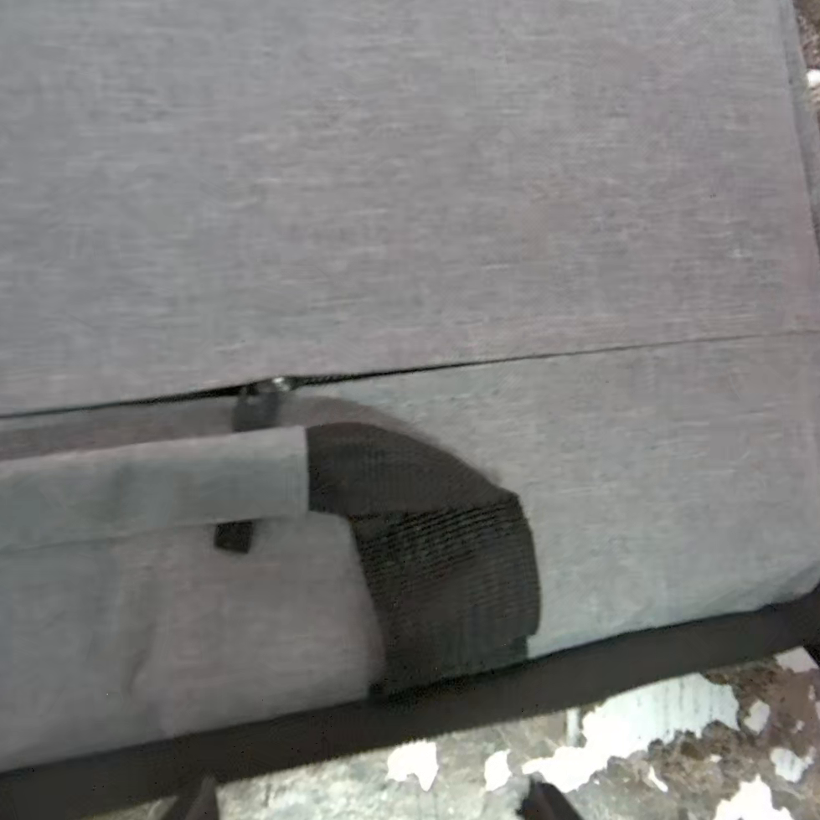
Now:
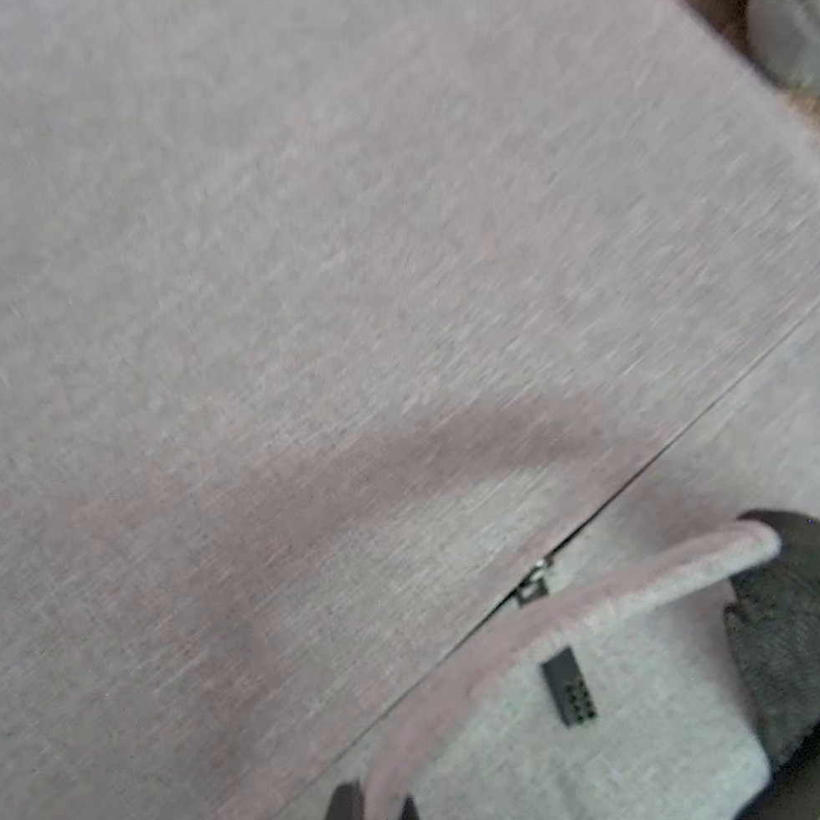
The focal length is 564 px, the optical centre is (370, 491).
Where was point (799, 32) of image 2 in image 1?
out of view
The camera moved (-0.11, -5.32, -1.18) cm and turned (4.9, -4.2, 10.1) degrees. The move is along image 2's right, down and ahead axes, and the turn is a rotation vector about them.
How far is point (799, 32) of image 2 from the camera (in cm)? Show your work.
Match in image 1: out of view, so can't triangulate
Depth by eye ~ 19.0 cm
